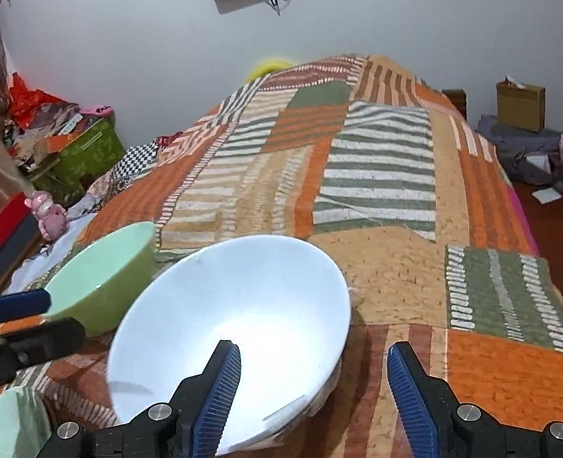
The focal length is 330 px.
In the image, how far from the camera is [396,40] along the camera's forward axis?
3.984 feet

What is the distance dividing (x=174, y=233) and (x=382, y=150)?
0.267 m

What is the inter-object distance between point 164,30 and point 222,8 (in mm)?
322

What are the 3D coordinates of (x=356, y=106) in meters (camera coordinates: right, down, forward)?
(0.109, -0.189, 0.466)

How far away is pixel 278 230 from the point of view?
0.328 m

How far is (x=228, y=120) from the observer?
580mm

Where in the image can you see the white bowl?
(226, 332)

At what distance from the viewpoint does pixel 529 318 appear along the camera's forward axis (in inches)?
6.18

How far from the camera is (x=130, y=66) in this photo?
1493mm

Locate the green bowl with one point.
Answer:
(104, 274)

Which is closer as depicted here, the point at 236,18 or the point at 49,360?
the point at 49,360

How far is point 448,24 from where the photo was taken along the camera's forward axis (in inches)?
43.07

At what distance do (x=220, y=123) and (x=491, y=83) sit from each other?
135.1 cm

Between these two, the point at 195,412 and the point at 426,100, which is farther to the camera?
the point at 426,100

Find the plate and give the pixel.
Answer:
(4, 443)

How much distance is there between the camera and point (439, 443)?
0.057 m

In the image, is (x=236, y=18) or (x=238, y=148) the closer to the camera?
(x=238, y=148)

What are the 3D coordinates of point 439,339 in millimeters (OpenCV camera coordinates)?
(82, 56, 148)

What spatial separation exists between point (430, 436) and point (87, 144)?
189.7 cm

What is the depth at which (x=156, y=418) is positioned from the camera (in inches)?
2.67
